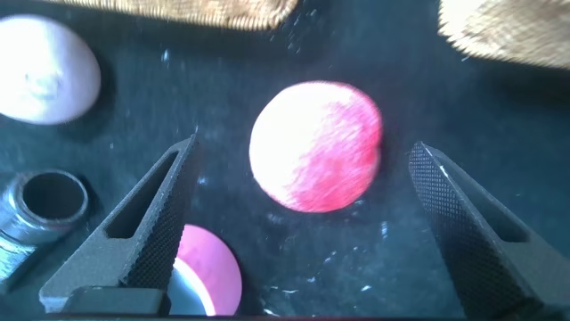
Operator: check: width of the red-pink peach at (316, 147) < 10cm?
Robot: yes
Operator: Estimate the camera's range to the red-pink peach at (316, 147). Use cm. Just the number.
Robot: 12.1
